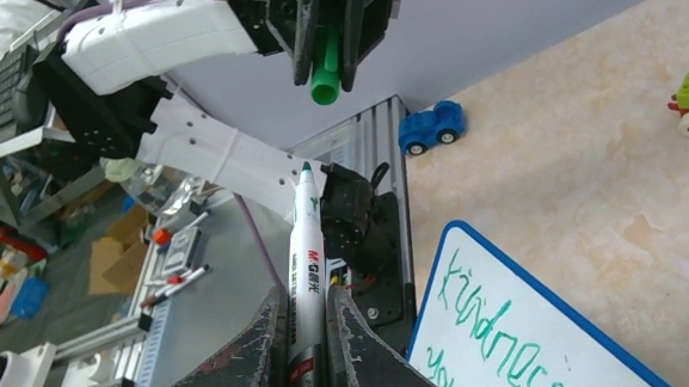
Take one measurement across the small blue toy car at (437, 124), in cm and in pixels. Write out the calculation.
Real size ≈ 9.7 cm
Edges: (398, 139), (465, 115)
Size in pixels = √((465 - 398)² + (139 - 115)²) = 71 px
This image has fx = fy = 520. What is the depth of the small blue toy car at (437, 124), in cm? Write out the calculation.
Depth = focal length · real size / size in pixels = 520 · 9.7 / 71 = 71.0 cm
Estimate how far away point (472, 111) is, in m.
0.73
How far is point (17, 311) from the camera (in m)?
3.38
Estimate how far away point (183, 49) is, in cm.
41.1
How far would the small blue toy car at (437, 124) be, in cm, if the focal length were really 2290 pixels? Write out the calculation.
Depth = focal length · real size / size in pixels = 2290 · 9.7 / 71 = 312.9 cm
